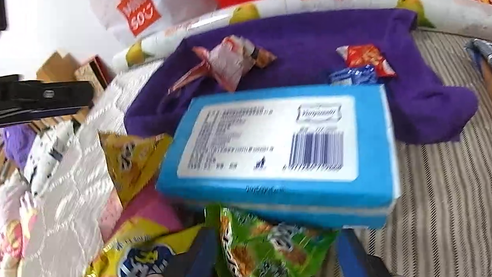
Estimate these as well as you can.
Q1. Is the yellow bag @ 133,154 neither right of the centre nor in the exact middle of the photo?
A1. yes

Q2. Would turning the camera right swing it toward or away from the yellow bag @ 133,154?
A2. away from

